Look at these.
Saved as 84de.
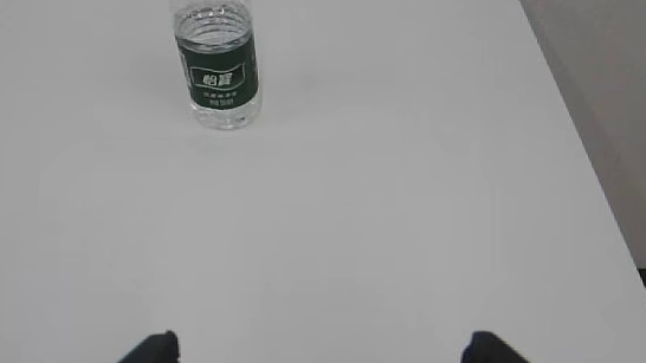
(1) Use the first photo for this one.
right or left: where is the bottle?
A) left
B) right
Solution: A)
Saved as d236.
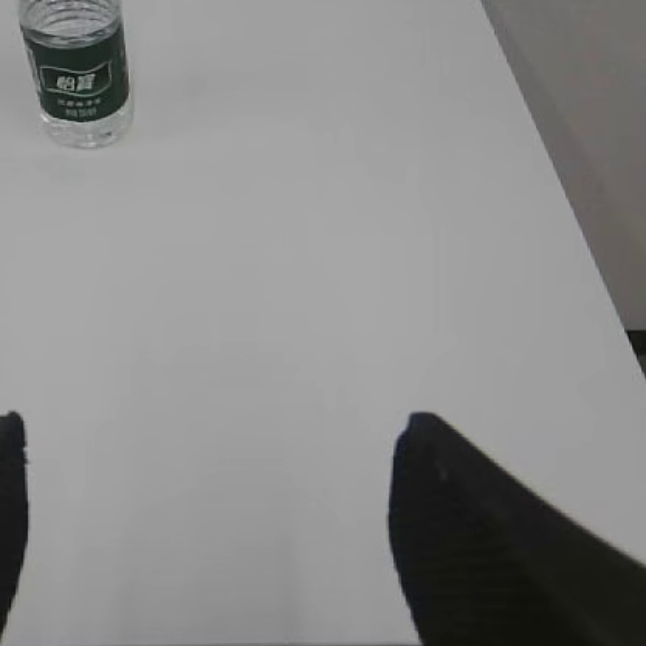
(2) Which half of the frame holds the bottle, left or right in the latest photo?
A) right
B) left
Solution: B)
